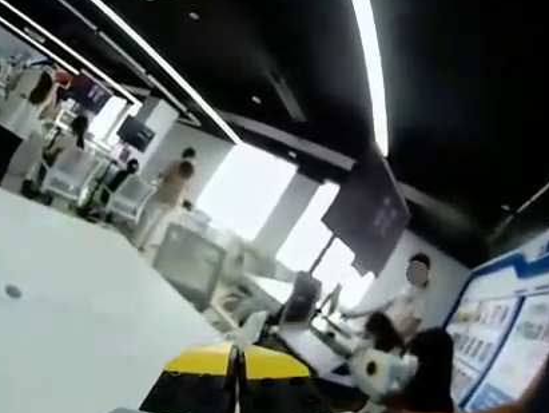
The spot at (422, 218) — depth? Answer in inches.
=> Maybe 148.9 in.
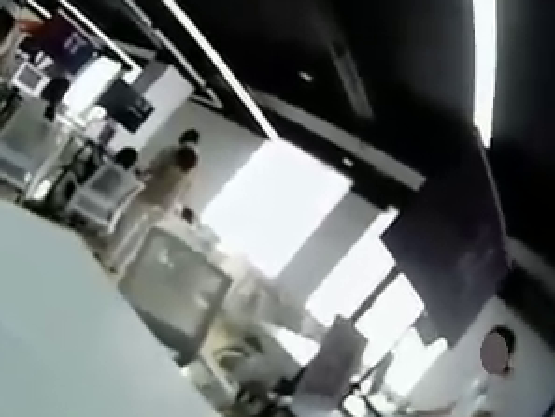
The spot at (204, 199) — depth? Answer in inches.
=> Maybe 219.1 in.
